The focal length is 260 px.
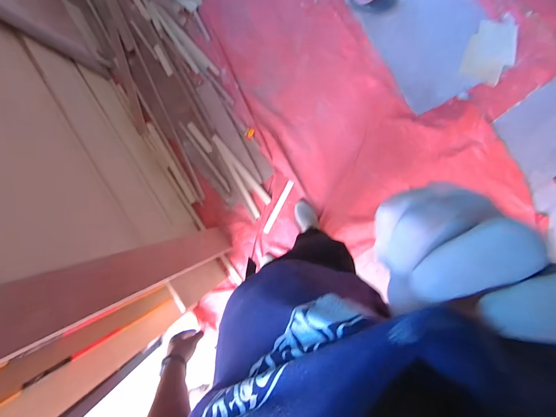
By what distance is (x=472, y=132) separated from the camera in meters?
1.529

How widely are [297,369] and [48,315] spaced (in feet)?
2.360

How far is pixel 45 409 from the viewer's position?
641 mm

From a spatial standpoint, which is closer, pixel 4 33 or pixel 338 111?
pixel 4 33

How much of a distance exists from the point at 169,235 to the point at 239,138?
0.685 m

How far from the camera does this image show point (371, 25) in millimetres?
1684

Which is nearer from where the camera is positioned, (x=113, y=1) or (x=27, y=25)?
(x=27, y=25)

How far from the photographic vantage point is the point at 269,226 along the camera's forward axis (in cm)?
151.5

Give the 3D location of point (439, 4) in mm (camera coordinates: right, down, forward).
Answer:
(903, -1147, 1472)

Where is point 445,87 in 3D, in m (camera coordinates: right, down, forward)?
(1.009, -0.729, 1.582)

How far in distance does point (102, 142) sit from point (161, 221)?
1.546 feet

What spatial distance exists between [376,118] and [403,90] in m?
0.372

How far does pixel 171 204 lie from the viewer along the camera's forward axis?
55.94 inches

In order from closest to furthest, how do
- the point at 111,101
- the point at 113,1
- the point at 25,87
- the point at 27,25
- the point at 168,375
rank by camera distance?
the point at 168,375, the point at 25,87, the point at 27,25, the point at 111,101, the point at 113,1

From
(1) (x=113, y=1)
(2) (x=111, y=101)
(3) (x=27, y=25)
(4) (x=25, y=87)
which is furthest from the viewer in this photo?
(1) (x=113, y=1)

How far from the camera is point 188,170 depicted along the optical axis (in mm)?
1544

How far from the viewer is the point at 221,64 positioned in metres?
1.622

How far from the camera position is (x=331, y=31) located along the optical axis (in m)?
1.674

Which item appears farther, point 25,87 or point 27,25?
point 27,25

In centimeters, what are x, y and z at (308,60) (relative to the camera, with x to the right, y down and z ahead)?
(18.9, -93.6, 165.8)

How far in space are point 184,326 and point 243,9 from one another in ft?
6.225

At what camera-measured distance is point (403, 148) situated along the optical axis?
1.562 metres

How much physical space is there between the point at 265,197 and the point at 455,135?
1.172 metres
